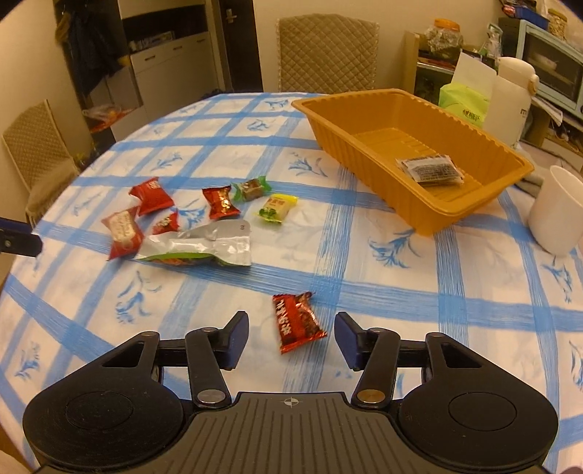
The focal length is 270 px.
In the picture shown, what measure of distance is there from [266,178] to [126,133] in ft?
7.106

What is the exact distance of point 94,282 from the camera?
23.8cm

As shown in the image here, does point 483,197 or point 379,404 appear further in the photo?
point 483,197

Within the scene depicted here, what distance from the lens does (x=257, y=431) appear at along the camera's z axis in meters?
0.046

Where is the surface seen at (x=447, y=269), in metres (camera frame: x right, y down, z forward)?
(0.143, 0.016, 0.221)

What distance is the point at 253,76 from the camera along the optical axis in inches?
106.81

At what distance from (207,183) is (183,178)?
0.047m

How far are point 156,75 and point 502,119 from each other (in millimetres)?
2552

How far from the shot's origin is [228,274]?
0.770 ft

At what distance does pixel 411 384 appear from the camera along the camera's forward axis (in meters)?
0.161

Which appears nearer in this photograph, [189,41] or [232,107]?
[232,107]

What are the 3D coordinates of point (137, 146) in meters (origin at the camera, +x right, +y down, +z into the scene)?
(-0.305, -0.209, 0.450)

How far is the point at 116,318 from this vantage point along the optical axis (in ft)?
0.688

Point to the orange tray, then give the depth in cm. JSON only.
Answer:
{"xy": [364, 171], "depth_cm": 28.3}

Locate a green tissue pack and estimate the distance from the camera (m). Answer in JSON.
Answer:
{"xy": [463, 104], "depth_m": 0.371}

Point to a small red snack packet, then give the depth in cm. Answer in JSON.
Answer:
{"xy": [297, 323], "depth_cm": 18.6}

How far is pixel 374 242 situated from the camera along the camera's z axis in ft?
0.811

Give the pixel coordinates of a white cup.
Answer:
(558, 212)

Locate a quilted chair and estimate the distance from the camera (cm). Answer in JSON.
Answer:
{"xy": [328, 51], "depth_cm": 90.2}

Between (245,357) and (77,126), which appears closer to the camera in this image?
(245,357)

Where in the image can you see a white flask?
[510, 98]

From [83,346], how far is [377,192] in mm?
343

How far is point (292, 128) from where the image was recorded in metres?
0.417
